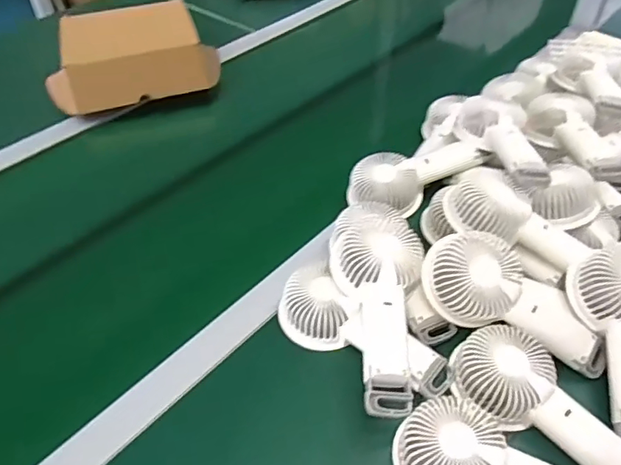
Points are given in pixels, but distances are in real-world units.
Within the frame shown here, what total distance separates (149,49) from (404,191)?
0.460 meters

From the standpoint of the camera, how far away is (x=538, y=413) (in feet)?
1.370

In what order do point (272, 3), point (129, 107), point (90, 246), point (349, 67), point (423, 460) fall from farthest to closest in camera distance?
point (349, 67), point (272, 3), point (90, 246), point (129, 107), point (423, 460)

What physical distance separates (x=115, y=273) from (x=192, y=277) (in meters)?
0.171

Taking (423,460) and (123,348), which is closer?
(423,460)

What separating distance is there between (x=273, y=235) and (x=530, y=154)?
711 mm

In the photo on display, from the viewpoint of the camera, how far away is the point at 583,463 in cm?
39.9

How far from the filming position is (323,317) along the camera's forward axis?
490 mm

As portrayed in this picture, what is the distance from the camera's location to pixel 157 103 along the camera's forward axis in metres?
0.823

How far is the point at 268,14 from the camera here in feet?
3.601

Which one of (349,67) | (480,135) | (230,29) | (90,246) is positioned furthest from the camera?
(349,67)

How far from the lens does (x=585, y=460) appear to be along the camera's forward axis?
1.306 ft

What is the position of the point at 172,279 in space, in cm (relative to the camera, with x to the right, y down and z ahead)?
(-27.6, 9.5, 102.4)

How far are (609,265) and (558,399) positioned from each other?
13.5 centimetres

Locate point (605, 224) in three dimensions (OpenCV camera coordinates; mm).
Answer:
(325, -9, 554)

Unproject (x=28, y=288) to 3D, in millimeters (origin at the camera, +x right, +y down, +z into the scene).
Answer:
(-426, 84, 782)

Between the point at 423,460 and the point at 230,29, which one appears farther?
the point at 230,29

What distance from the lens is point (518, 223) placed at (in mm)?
520

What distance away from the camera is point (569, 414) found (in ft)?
1.355

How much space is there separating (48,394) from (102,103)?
46.2cm

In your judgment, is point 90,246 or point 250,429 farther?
point 90,246

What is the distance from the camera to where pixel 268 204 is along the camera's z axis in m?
1.160

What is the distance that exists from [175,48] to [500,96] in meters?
0.489
